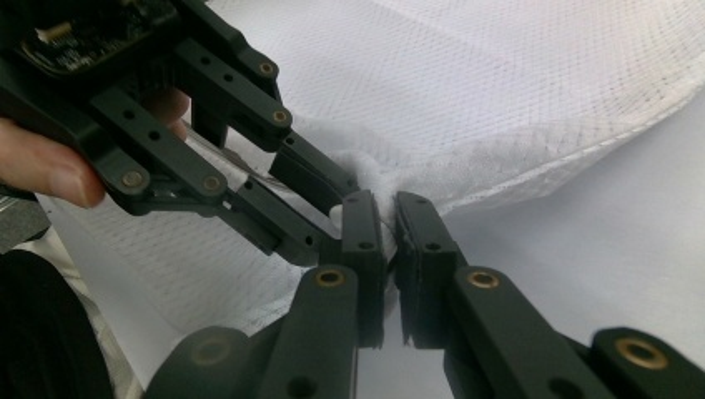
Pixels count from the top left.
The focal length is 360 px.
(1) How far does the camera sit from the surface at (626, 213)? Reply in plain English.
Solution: 191 mm, roughly.
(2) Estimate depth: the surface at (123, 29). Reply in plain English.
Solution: 118 mm from the camera.
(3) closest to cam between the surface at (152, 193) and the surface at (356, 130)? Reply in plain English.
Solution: The surface at (152, 193) is closer.
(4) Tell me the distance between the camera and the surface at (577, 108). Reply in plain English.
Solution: Roughly 231 mm.
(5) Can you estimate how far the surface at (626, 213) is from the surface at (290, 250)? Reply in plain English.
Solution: About 178 mm, straight-line.
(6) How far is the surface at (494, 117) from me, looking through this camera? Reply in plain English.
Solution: I'd say 234 mm.
